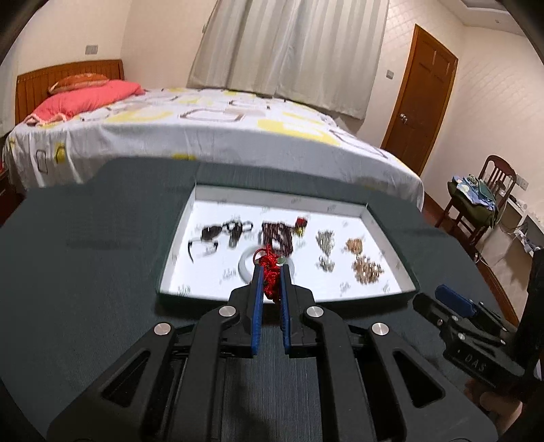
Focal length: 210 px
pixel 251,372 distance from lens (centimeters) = 15.3
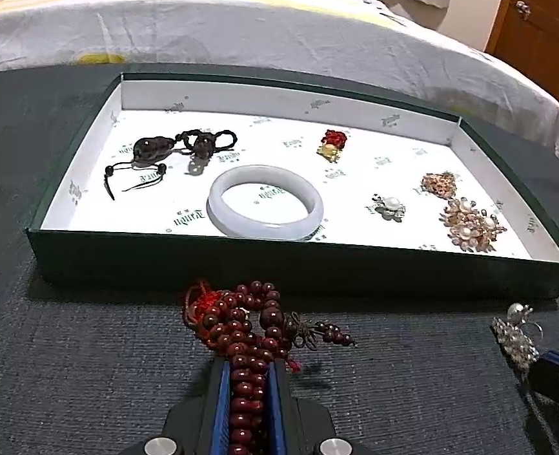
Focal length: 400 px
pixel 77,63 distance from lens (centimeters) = 49.1
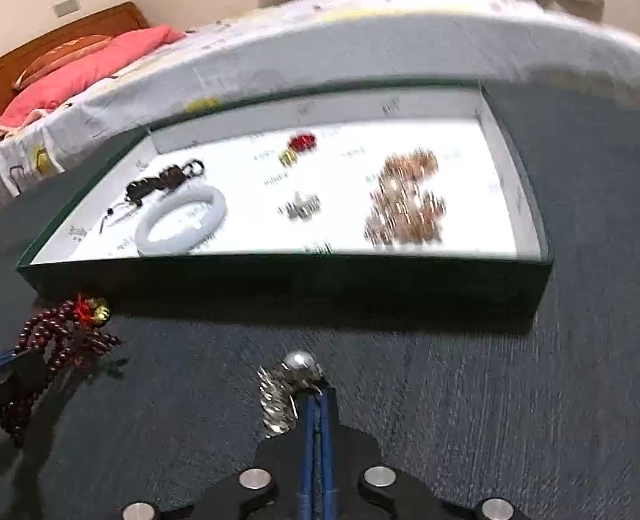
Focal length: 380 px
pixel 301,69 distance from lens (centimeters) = 50.8
